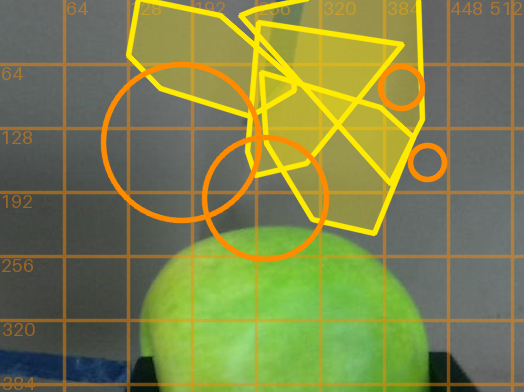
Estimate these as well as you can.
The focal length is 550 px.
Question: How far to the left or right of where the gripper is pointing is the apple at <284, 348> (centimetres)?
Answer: Left: 0.3 cm

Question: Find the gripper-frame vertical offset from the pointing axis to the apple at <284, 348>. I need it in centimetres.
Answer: Up: 1.6 cm

